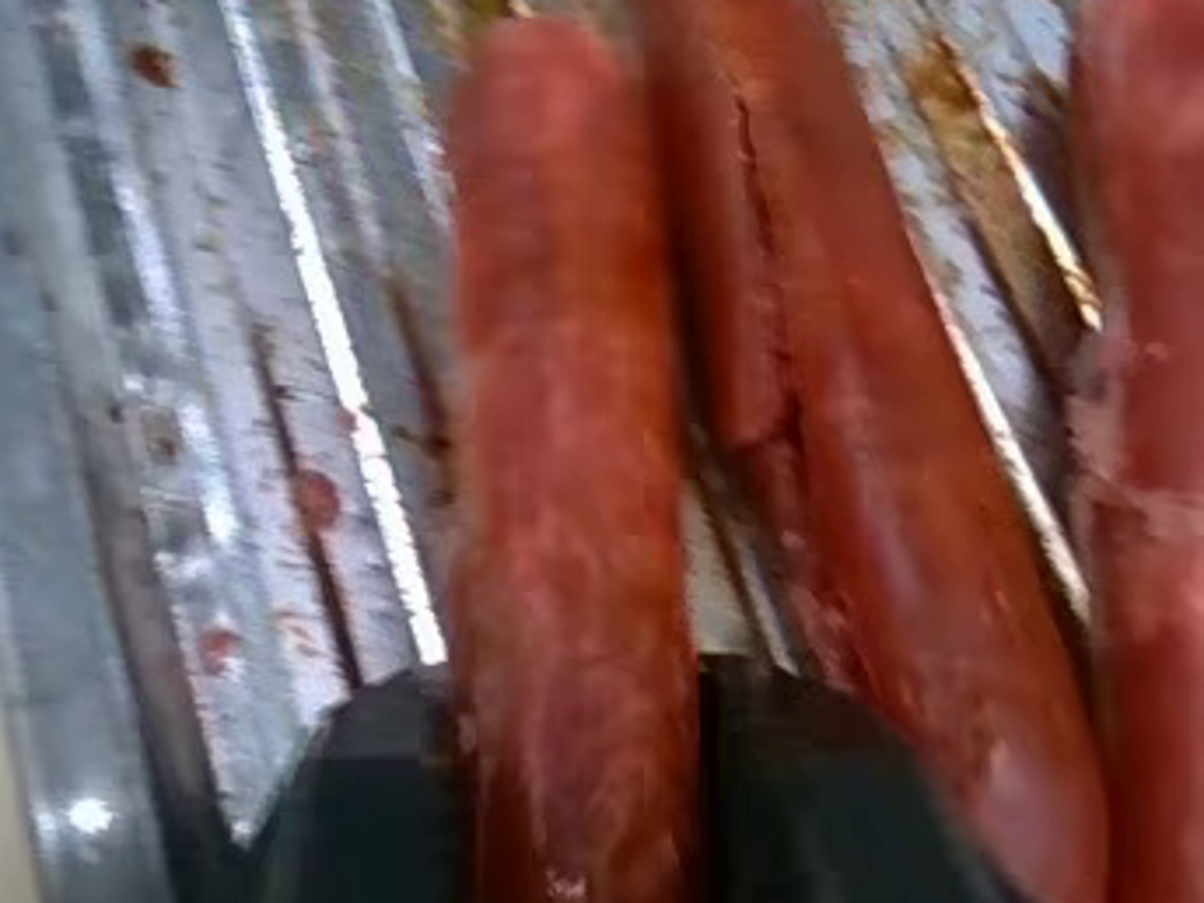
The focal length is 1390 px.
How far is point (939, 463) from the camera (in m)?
0.098
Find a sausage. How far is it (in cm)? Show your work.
Location: (568, 628)
Opposite edges: (455, 668), (696, 650)
Size in the image = sqrt((696 - 455)^2 + (668 - 650)^2) = 242 px
True size ≈ 1.6 cm
Depth = focal length * true size / size in the image = 1390 * 1.6 / 242 = 9.2 cm
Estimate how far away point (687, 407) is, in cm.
10.9
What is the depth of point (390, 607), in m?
0.107
